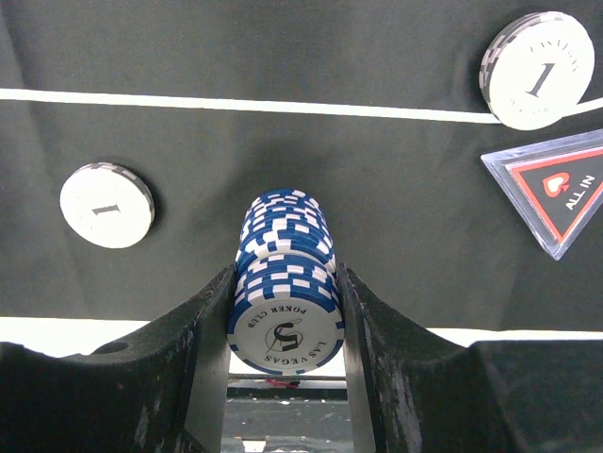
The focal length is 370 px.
Q: How distant is the surface at (325, 58) from the surface at (549, 196)?
A: 12.1 centimeters
Q: Along the viewing direction, how far away is the surface at (372, 53)?
A: 14.8 centimeters
Q: How far is the surface at (331, 122) from where the picture was taken?
A: 16.1 centimeters
Q: What's the camera depth reading for the surface at (530, 20)?
A: 13.6 centimeters
Q: Based on this photo, what's the distance between the surface at (530, 20) and the surface at (360, 77)?
A: 6.5 centimeters
